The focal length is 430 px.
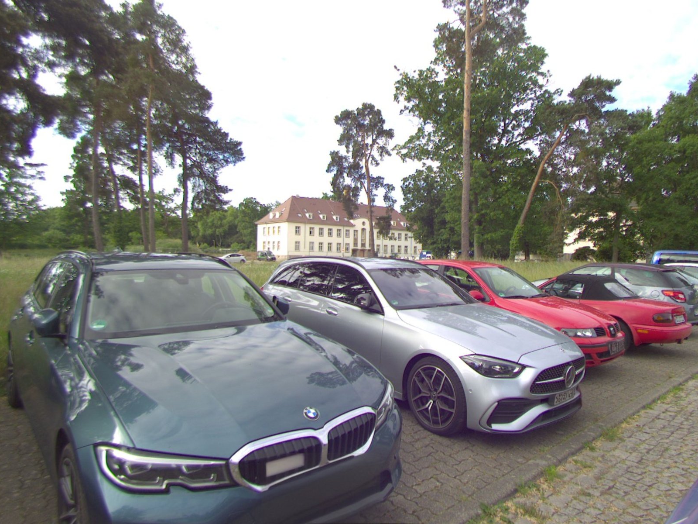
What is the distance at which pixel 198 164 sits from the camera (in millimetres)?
46984

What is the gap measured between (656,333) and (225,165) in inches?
1861

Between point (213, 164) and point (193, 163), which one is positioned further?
point (213, 164)

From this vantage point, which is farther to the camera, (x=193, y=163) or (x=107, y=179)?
(x=107, y=179)

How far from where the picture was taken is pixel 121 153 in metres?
49.4

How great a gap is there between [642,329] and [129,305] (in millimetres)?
7117

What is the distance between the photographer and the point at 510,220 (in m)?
52.9

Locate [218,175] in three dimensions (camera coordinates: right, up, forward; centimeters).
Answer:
(-1434, 926, 4869)

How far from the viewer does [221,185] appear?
4774 cm

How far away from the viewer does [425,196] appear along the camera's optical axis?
76.0 meters

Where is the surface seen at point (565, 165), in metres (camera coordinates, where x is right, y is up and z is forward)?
(23.39, 9.97, 45.45)

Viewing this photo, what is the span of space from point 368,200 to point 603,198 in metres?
28.9

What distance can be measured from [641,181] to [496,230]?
63.7 feet

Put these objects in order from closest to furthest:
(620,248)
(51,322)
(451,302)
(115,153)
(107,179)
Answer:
(51,322) < (451,302) < (115,153) < (107,179) < (620,248)

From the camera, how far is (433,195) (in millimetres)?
78601

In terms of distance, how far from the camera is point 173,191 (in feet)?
139

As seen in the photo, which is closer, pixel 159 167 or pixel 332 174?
pixel 159 167

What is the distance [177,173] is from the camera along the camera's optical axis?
42005mm

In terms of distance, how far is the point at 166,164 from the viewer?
4712 centimetres

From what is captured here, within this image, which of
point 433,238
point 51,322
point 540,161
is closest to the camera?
point 51,322

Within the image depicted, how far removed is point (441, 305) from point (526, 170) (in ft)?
156

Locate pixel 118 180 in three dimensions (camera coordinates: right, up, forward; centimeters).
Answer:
(-2450, 834, 4732)

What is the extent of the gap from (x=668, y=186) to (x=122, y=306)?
2809 inches
